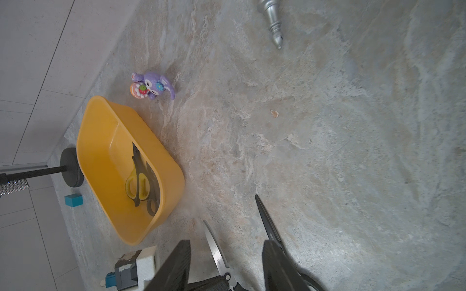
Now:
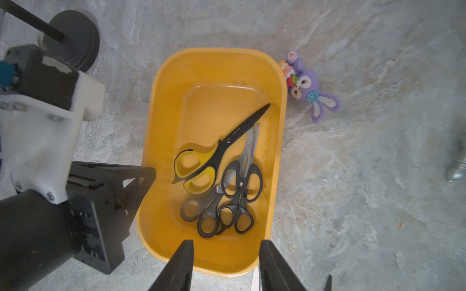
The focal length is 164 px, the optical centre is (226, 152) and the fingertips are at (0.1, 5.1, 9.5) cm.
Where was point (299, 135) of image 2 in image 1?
[179, 113]
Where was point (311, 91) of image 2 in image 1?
[155, 84]
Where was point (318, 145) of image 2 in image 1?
[192, 109]
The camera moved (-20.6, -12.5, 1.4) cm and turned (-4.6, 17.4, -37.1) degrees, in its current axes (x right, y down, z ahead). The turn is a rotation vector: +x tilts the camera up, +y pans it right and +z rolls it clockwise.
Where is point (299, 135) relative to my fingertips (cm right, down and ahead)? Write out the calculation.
Match in image 1: (179, 113)
Lens distortion: small
Without the rotation = (179, 113) rotated by (4.6, -17.4, 37.1) degrees = (165, 53)
Shift in x = 165 − 299 = -134 px
Pixels from centre = 165 − 226 = -61 px
Depth = (focal length × move right − pixels from centre × move ahead) ÷ shift = (164 × (-20.6) − (-61) × 1.4) ÷ (-134) = (-3378.4 − (-85.4)) ÷ (-134) = -3293 ÷ (-134) = 24.6 cm
Right of the camera ≈ 11.1 cm
Down from the camera ≈ -2.5 cm
From the fingertips = (right, down, depth) − fingertips = (11.1, -2.5, 24.6) − (0.1, 5.1, 9.5) = (11.0, -7.6, 15.1) cm
Would closing now pinch that exact spot? no
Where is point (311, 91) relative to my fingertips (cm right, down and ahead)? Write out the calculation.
Match in image 1: (155, 84)
Lens distortion: small
Without the rotation = (155, 84) rotated by (4.6, -17.4, 37.1) degrees = (161, 4)
Shift in x = 161 − 311 = -150 px
Pixels from centre = 161 − 226 = -65 px
Depth = (focal length × move right − pixels from centre × move ahead) ÷ shift = (164 × (-20.6) − (-65) × 1.4) ÷ (-150) = (-3378.4 − (-91)) ÷ (-150) = -3287.4 ÷ (-150) = 21.9 cm
Right of the camera ≈ 11.5 cm
Down from the camera ≈ -7.7 cm
From the fingertips = (right, down, depth) − fingertips = (11.5, -7.7, 21.9) − (0.1, 5.1, 9.5) = (11.4, -12.8, 12.4) cm
Would closing now pinch that exact spot? no
